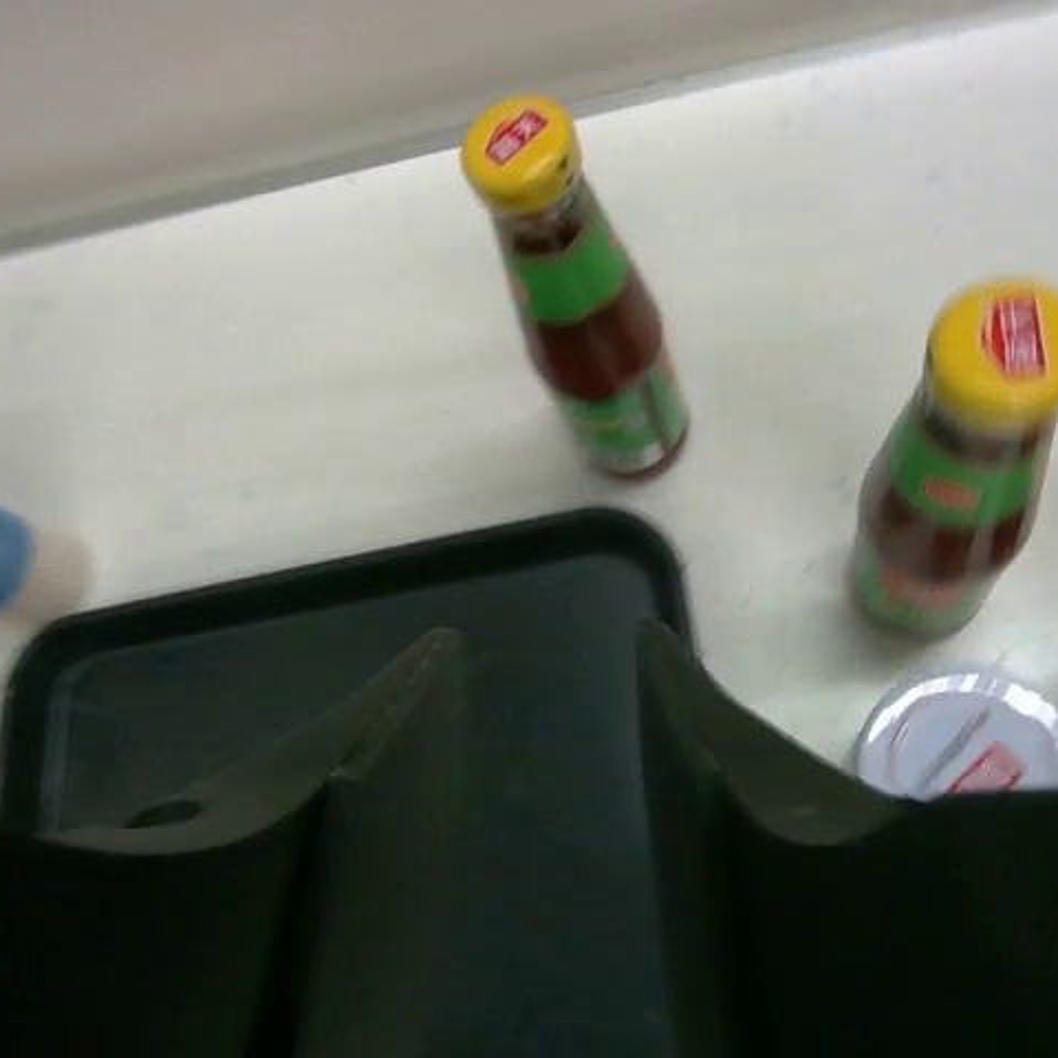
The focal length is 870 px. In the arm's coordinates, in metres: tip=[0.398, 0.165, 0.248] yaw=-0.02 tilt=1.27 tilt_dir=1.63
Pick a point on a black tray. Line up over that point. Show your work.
Black tray: at (135, 699)
Where the gripper would land: (708, 789)
Offset right in the picture ≈ -0.281 m
Offset up in the picture ≈ 0.051 m
Picture right, in the arm's axes = (cos(yaw), sin(yaw)) = (cos(-0.02), sin(-0.02)) = (1.000, -0.020)
Picture up, in the arm's axes = (-sin(yaw), cos(yaw)) = (0.020, 1.000)
Move = offset right · picture right + offset up · picture up = -0.281 · (1.000, -0.020) + 0.051 · (0.020, 1.000) = (-0.280, 0.057) m
Target = tip + move = (0.398, 0.165) + (-0.280, 0.057) = (0.118, 0.222) m
Length of the move = √((-0.280)² + 0.057²) = 0.286 m
Already lined up (within 0.02 m)? 0.286 ≥ 0.02, so no
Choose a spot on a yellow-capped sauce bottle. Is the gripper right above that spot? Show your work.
Yellow-capped sauce bottle: at (589, 318)
Where the gripper would land: (708, 789)
Offset right in the picture ≈ -0.014 m
Offset up in the picture ≈ 0.139 m
Picture right, in the arm's axes = (cos(yaw), sin(yaw)) = (cos(-0.02), sin(-0.02)) = (1.000, -0.020)
Picture up, in the arm's axes = (-sin(yaw), cos(yaw)) = (0.020, 1.000)
Move = offset right · picture right + offset up · picture up = -0.014 · (1.000, -0.020) + 0.139 · (0.020, 1.000) = (-0.011, 0.139) m
Target = tip + move = (0.398, 0.165) + (-0.011, 0.139) = (0.387, 0.304) m
Length of the move = √((-0.011)² + 0.139²) = 0.139 m
Lined up (within 0.02 m)? 0.139 ≥ 0.02, so no
